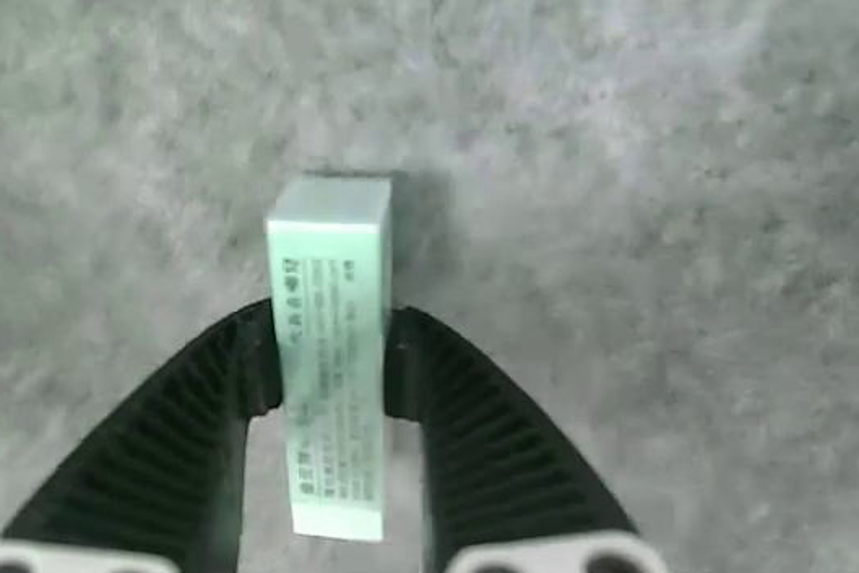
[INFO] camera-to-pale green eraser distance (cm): 11
